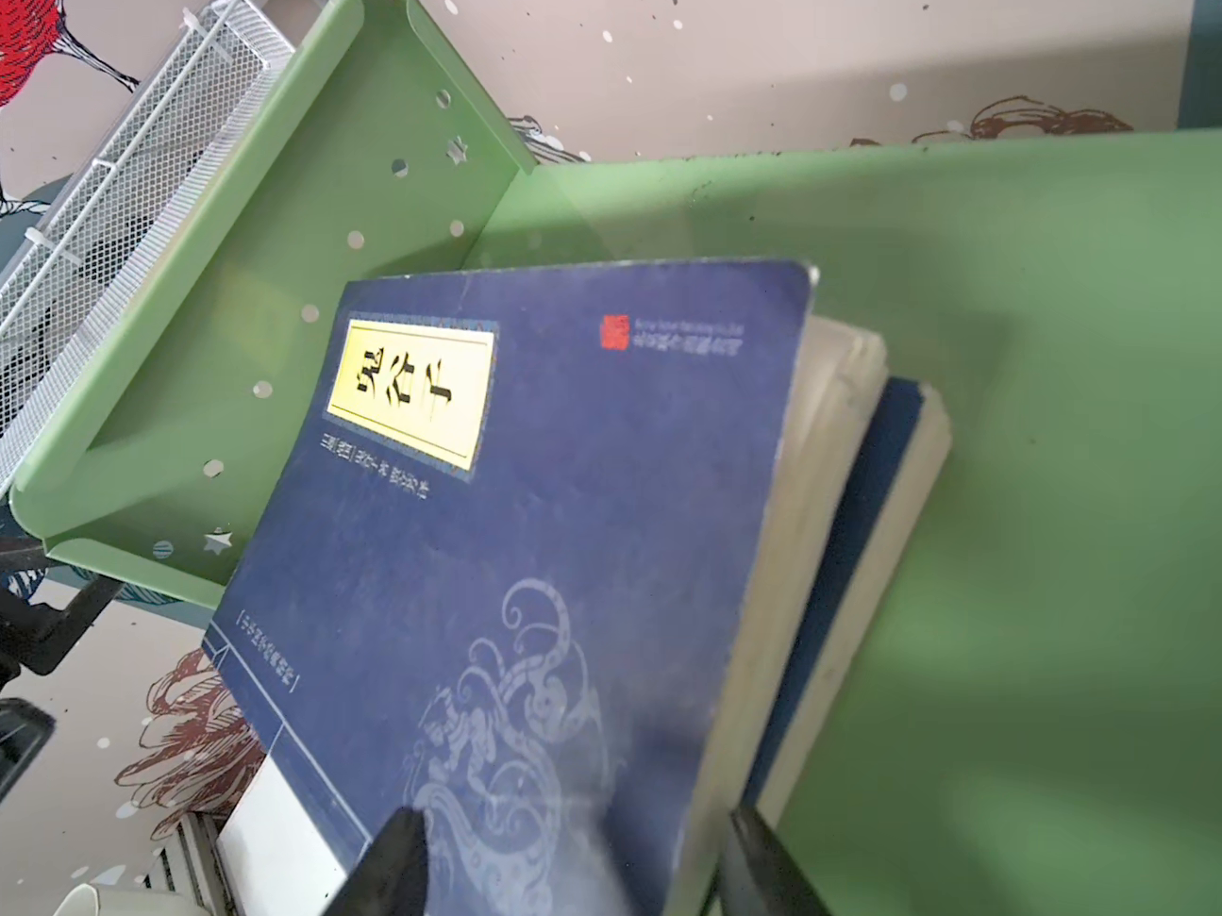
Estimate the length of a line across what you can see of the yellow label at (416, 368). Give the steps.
Real span: about 3.0 cm
Opposite edges: (398, 443), (427, 326)
Span in the image = sqrt((427 - 398)^2 + (443 - 326)^2) = 121 px
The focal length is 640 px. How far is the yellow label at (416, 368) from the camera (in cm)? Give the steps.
Depth = focal length * real span / span in the image = 640 * 3.0 / 121 = 15.9 cm
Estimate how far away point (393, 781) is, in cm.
13.4
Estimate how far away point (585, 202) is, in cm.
22.6
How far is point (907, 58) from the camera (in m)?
0.352
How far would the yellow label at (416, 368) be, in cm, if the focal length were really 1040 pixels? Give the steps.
Depth = focal length * real span / span in the image = 1040 * 3.0 / 121 = 25.8 cm
